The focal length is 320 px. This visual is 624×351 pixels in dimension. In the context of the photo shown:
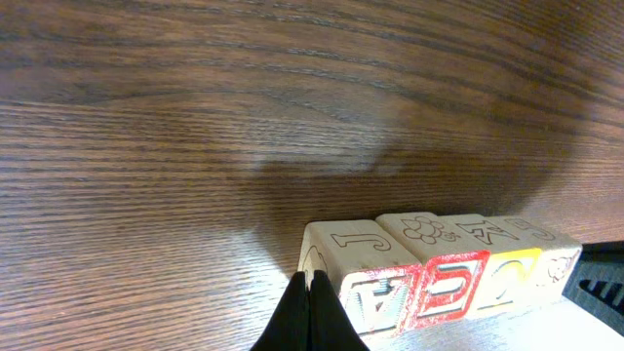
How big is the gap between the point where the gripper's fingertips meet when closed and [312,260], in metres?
0.015

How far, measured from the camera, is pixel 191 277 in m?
0.103

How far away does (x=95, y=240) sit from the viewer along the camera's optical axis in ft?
0.282

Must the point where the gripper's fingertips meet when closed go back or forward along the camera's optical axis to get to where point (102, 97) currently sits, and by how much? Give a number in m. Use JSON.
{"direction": "back", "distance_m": 0.020}

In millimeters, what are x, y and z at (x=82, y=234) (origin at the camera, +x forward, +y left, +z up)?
(84, 62, -16)

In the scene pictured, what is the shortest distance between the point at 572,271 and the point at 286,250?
0.456 feet

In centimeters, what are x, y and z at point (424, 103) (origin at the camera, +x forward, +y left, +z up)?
(12.1, -4.3, 2.8)

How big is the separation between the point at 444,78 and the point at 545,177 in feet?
0.358

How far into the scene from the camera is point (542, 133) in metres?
0.162

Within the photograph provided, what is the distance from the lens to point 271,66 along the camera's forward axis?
91 mm

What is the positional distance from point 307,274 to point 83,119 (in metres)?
0.081

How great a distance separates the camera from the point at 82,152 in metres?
0.078

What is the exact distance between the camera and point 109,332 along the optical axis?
0.319 ft

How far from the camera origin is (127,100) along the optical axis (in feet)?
0.256

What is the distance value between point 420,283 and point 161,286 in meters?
0.083

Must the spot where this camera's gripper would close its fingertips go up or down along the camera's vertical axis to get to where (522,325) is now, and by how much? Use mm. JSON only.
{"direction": "down", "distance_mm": 82}

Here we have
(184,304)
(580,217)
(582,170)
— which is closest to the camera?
(184,304)

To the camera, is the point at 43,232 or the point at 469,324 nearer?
the point at 43,232

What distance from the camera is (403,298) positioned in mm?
101

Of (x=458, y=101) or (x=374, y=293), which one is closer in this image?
(x=374, y=293)

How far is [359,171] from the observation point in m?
0.118

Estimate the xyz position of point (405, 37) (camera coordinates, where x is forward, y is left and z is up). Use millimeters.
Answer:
(107, -31, 47)

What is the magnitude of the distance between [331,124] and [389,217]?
0.047 meters

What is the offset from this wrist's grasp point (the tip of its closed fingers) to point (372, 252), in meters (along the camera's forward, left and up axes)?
(0.007, -0.020, 0.009)

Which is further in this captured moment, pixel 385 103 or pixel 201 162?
pixel 385 103

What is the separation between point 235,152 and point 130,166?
28 millimetres

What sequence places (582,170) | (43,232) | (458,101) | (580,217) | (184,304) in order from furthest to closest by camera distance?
1. (580,217)
2. (582,170)
3. (458,101)
4. (184,304)
5. (43,232)
